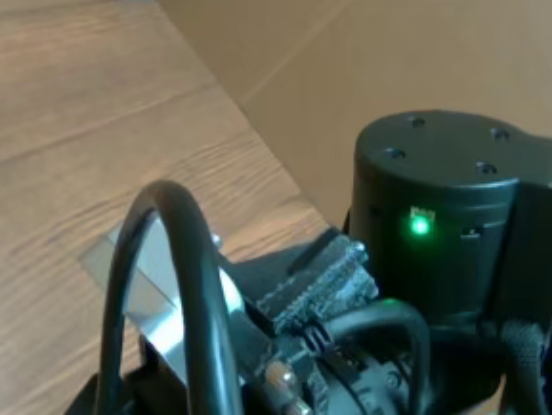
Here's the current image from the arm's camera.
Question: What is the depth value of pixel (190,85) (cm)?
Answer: about 91.3 cm

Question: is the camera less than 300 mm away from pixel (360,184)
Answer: yes

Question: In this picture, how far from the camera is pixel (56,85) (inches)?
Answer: about 29.1 in

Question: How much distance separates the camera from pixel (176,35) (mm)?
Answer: about 957 mm

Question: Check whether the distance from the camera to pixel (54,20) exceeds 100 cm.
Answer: no

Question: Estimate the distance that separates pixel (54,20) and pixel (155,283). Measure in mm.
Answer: about 748 mm

